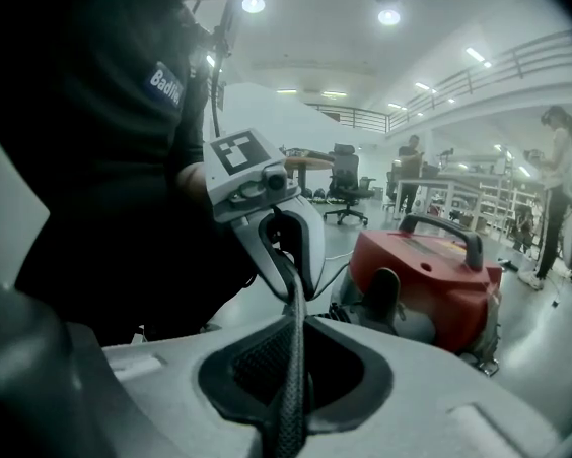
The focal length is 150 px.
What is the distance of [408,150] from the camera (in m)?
1.86

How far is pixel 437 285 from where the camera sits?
0.329ft

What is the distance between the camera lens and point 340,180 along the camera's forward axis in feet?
6.13

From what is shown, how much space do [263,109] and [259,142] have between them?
13.411 feet

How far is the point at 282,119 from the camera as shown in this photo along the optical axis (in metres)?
3.21

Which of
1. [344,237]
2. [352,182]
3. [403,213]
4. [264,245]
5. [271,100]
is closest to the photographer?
[264,245]

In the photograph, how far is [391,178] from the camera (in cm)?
277.6

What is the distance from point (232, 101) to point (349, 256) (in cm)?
444.3

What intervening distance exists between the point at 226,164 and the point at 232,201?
0.04m

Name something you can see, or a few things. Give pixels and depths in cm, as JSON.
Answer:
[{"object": "vacuum cleaner", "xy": [431, 282], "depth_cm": 10.3}, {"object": "black port", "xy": [385, 287], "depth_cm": 11.0}]

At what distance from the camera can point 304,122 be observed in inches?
127.71

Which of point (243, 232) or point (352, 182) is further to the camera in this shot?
point (352, 182)

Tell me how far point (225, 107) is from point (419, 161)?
4.37 m

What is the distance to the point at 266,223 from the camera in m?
0.17

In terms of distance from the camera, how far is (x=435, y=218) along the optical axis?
16.8 cm

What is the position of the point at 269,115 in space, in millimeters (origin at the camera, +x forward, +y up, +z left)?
(3188, 2690, 440)

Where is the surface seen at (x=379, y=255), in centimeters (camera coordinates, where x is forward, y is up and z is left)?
(15.9, -3.1, -11.1)

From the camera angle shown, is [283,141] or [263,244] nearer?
[263,244]
